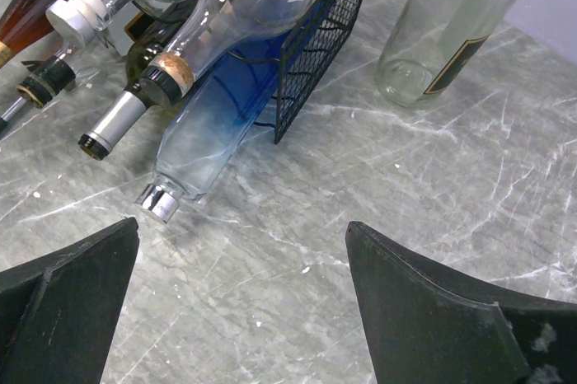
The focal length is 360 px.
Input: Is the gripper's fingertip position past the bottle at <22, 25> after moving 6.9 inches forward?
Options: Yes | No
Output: No
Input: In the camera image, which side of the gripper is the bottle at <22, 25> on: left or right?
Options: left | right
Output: left
